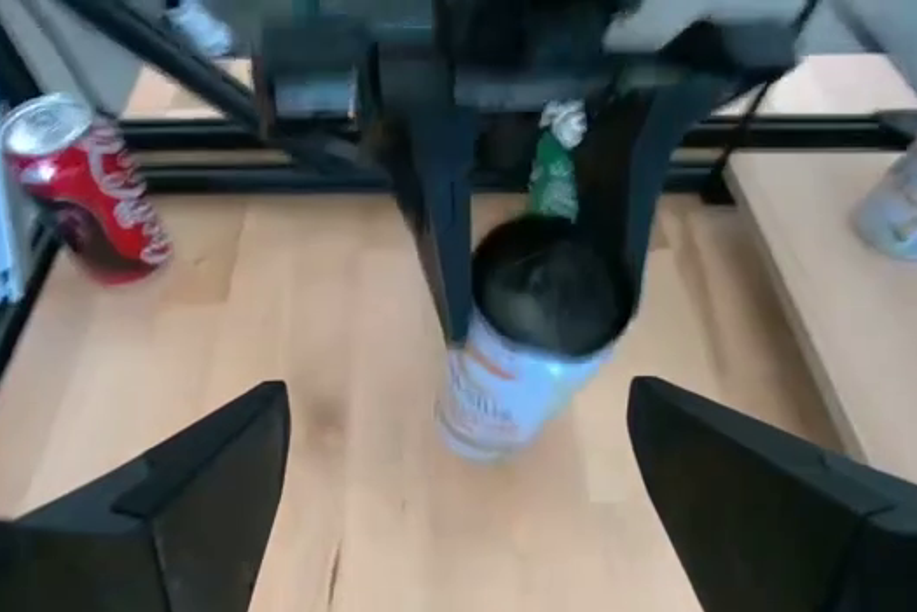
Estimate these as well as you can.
Tell me if the red can at x=72, y=163 would slide into a 10 cm opening without touching the sides.
=> yes
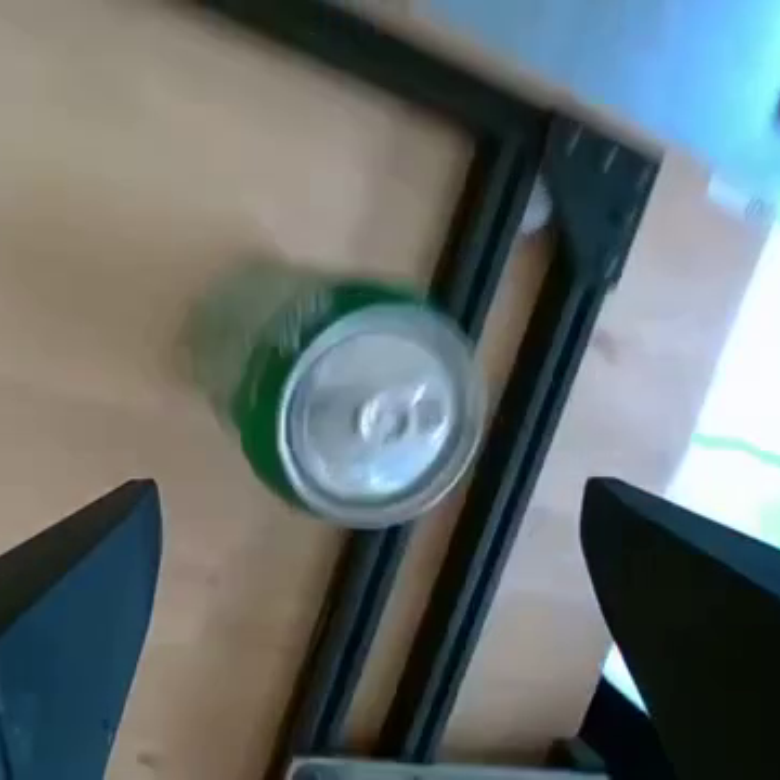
Tell me if the green Sprite can at x=336, y=375 would slide into a 10 cm opening without touching the sides.
=> yes
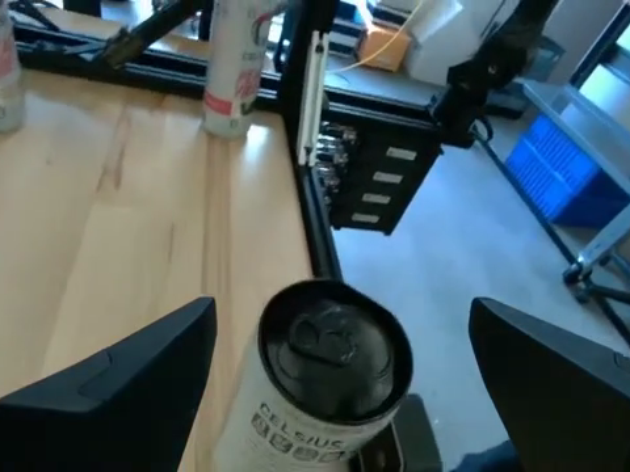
Tell me if the dark pull-tab lid at x=334, y=345 would slide into a 2.2 cm opening without touching the sides.
=> no
